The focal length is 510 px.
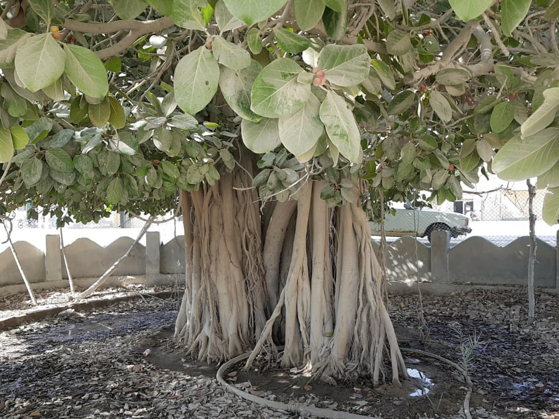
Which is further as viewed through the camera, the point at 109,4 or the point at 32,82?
the point at 109,4

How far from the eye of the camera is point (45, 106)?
2493 millimetres

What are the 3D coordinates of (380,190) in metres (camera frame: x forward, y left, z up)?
(4.20, -0.84, 0.16)

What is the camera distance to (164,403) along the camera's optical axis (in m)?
3.79

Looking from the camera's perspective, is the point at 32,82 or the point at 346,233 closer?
the point at 32,82

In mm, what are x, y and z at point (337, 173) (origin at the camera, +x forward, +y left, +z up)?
(3032, -348, 218)

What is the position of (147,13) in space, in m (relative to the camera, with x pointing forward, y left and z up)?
(3.95, 1.04, 1.54)

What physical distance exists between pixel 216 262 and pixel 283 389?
146cm

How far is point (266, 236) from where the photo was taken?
5.12 m

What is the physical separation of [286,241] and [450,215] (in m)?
10.1

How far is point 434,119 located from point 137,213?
252 inches

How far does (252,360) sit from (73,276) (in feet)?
18.6

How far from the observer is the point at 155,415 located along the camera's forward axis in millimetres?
3578

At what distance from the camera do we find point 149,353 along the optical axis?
508cm

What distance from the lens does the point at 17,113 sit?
4.03 feet

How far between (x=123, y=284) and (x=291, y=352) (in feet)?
17.7

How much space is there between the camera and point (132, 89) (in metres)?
2.33

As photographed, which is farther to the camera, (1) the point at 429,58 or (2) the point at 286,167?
(2) the point at 286,167

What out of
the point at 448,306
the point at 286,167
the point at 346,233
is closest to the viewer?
the point at 286,167

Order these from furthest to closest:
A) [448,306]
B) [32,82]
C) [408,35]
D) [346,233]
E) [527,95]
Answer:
1. [448,306]
2. [346,233]
3. [527,95]
4. [408,35]
5. [32,82]

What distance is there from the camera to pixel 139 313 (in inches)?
287

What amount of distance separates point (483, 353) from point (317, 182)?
7.78 feet

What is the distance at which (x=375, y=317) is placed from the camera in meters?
4.24
